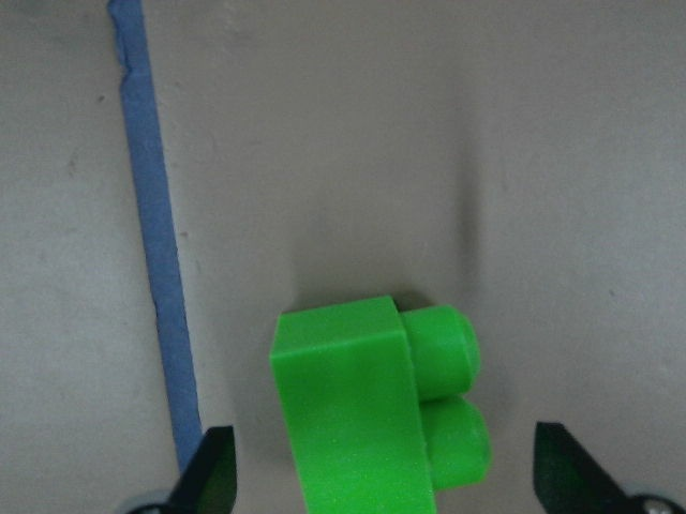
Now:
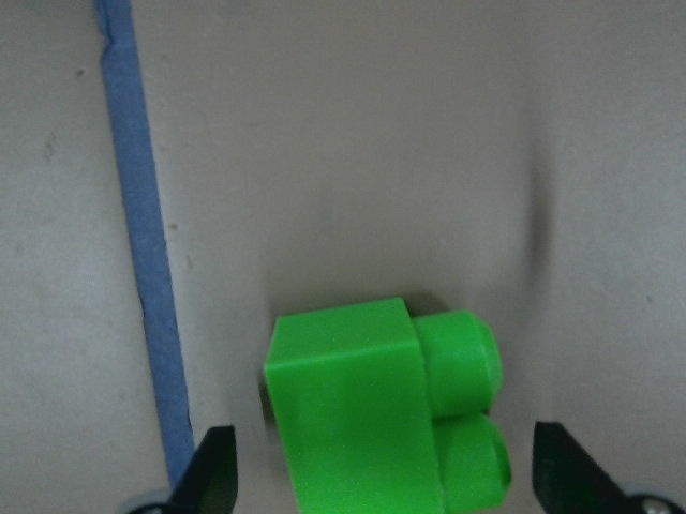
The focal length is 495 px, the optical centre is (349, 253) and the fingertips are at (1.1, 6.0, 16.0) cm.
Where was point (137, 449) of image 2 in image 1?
[149, 441]
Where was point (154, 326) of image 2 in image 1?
[166, 325]
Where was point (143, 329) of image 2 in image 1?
[155, 328]
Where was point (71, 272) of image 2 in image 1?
[90, 277]
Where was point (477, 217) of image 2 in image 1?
[454, 222]
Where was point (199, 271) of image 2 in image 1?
[207, 274]
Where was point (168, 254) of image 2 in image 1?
[179, 259]
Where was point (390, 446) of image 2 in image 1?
[383, 427]
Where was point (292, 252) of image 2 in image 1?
[291, 255]
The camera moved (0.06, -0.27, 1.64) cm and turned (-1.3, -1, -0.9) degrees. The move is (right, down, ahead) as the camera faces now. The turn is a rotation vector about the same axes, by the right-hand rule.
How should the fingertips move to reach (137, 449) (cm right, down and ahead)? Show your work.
In image 1: (149, 441)
Lens distortion: small
With the camera's turn undone = (149, 441) rotated by (1.3, 1, 0.9) degrees = (158, 424)
Shift in y = 424 - 449 = -25 px
Pixels from centre = 424 - 253 = 171 px
Depth = (focal length × move down - pixels from centre × move ahead) / shift = (495 × (-0.27) - 171 × 1.64) / (-25) = (-133.65 - 280.44) / (-25) = -414.09 / (-25) = 16.6 cm
Right of the camera = (x - centre x) × depth / focal length = (137 - 349) × 16.6 / 495 = -7.1 cm
Down from the camera = (y - centre y) × depth / focal length = (449 - 253) × 16.6 / 495 = 6.6 cm
From the fingertips = (right, down, depth) - fingertips = (-7.1, 6.6, 16.6) - (1.1, 6.0, 16.0) = (-8.2, 0.6, 0.6) cm
Between the fingers? no
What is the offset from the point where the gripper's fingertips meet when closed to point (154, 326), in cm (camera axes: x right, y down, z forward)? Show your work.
In image 1: (166, 325)
Lens distortion: small
With the camera's turn undone = (166, 325) rotated by (1.3, 1, 0.9) degrees = (175, 310)
Shift in x = 175 - 154 = 21 px
Pixels from centre = 175 - 349 = -174 px
Depth = (focal length × move right - pixels from centre × move ahead) / shift = (495 × 0.06 - (-174) × 1.64) / 21 = (29.7 - (-285.36)) / 21 = 315.06 / 21 = 15.0 cm
Right of the camera = (x - centre x) × depth / focal length = (154 - 349) × 15.0 / 495 = -5.9 cm
Down from the camera = (y - centre y) × depth / focal length = (326 - 253) × 15.0 / 495 = 2.2 cm
From the fingertips = (right, down, depth) - fingertips = (-5.9, 2.2, 15.0) - (1.1, 6.0, 16.0) = (-7.0, -3.8, -1.0) cm
Between the fingers? no
